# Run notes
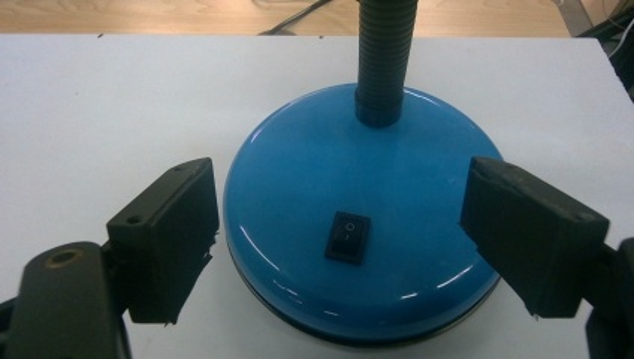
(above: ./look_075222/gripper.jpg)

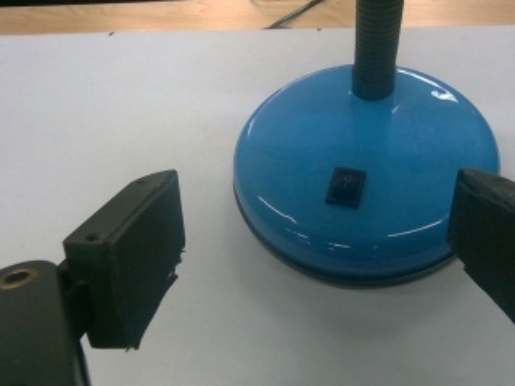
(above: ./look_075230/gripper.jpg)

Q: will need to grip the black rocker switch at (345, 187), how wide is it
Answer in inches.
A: Approx. 0.6 inches
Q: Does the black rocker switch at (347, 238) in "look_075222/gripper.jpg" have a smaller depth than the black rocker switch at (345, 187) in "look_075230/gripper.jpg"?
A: Yes
